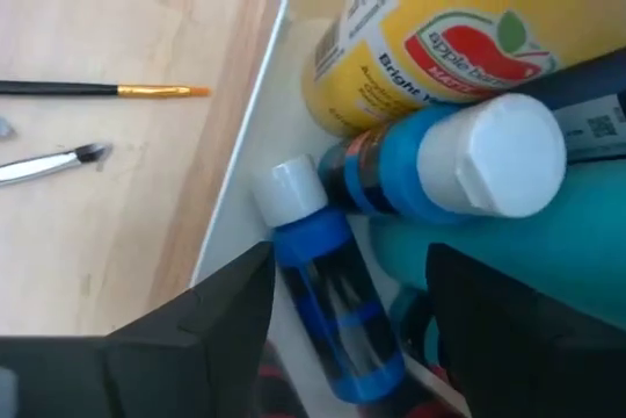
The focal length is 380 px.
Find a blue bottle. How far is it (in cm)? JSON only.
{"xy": [343, 317], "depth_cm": 13.8}
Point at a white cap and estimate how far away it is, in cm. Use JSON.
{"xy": [493, 152], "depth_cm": 7.9}
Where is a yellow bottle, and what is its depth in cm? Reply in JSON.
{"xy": [410, 53], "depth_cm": 9.2}
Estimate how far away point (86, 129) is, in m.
0.143
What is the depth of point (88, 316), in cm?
14.6
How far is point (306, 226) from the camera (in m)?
0.136
